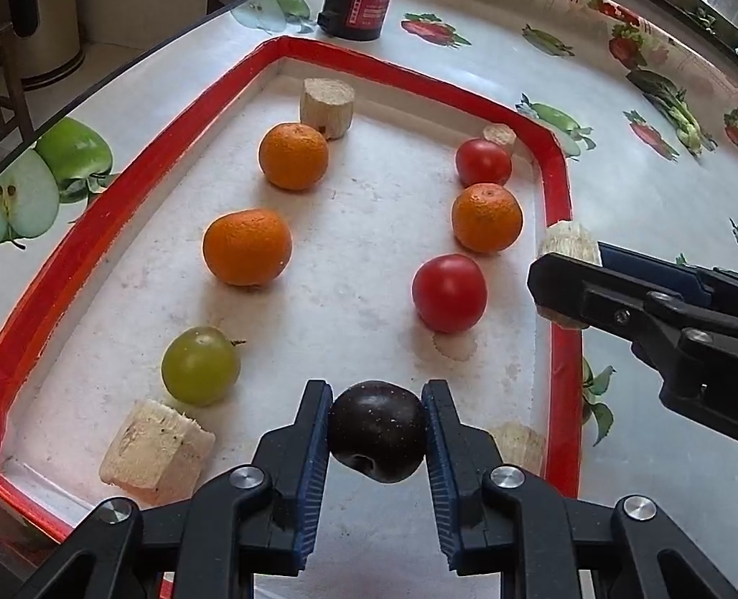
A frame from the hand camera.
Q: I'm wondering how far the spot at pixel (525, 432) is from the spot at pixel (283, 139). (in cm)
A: Approximately 16.7 cm.
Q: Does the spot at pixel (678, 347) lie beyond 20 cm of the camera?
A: no
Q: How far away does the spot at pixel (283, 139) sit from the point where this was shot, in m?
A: The depth is 0.199 m.
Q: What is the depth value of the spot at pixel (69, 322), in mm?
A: 148 mm, roughly.
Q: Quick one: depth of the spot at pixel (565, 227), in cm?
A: Roughly 15.7 cm from the viewpoint.
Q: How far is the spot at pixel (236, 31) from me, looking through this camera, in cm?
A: It's roughly 28.5 cm from the lens.
